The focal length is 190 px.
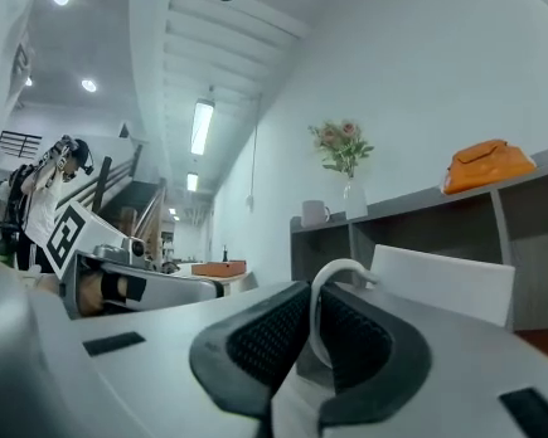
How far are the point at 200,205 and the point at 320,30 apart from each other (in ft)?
14.265

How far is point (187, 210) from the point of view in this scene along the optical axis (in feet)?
15.276

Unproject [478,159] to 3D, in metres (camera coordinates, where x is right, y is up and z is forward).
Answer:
(0.340, 0.092, 0.194)

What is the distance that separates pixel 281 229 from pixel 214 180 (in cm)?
372.6

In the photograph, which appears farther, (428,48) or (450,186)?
(428,48)

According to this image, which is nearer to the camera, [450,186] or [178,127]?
[450,186]

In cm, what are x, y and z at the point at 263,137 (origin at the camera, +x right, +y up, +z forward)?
(-11.4, 74.9, 168.9)

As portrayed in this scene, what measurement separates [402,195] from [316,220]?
0.297 metres

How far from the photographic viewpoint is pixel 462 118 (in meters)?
0.260

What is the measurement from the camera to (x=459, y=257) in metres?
0.290

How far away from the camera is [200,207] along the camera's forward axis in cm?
462.8

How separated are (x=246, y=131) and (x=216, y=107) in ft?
2.054

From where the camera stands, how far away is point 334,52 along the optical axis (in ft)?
2.473

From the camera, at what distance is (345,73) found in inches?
26.10

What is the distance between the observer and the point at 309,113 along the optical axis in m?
0.939

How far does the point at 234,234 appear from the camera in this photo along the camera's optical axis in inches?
88.93

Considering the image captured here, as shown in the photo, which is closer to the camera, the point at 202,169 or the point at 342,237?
the point at 342,237

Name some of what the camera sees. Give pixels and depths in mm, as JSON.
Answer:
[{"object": "thin white handle", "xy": [316, 298], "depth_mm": 104}]
